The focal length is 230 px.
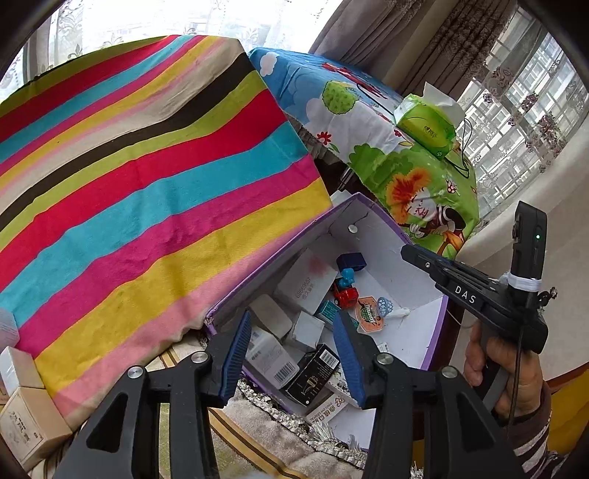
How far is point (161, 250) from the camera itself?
0.201 meters

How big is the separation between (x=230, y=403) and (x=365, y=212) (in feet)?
1.092

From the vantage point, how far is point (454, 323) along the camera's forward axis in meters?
1.051

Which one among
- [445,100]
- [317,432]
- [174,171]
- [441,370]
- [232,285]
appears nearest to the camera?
[441,370]

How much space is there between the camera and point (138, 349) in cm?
15.4

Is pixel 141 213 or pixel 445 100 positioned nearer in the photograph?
pixel 141 213

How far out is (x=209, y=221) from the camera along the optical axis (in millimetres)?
240

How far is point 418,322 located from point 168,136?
1.712 feet

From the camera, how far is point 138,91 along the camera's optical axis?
0.286 metres

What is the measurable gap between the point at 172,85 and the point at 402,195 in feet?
1.648

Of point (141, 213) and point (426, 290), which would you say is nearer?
point (141, 213)

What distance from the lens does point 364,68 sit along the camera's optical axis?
2.431ft

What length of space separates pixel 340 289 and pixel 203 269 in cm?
22.3

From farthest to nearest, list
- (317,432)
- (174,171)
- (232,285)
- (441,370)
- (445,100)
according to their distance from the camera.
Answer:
(445,100)
(174,171)
(232,285)
(317,432)
(441,370)

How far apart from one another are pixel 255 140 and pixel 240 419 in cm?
35.5

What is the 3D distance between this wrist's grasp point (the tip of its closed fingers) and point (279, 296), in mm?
179

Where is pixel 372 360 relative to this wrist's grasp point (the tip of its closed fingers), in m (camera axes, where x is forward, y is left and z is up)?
(-0.055, -0.032, -0.006)

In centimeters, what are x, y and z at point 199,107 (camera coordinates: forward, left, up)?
(30.6, 15.6, 25.2)

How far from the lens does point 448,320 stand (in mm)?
1051

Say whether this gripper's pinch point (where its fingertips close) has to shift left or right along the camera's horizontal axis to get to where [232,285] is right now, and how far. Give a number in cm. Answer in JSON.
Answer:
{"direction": "left", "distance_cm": 5.5}

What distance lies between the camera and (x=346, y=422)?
269 millimetres

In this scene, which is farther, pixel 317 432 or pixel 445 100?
pixel 445 100

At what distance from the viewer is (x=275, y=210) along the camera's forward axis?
280mm

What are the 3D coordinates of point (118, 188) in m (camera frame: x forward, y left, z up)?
(0.217, 0.217, 0.083)

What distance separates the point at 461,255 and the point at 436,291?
132.1 centimetres

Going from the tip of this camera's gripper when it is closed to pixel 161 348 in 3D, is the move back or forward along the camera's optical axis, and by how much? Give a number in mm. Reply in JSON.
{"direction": "forward", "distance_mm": 34}

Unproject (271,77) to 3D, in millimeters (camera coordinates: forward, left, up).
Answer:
(436, 48, 440)
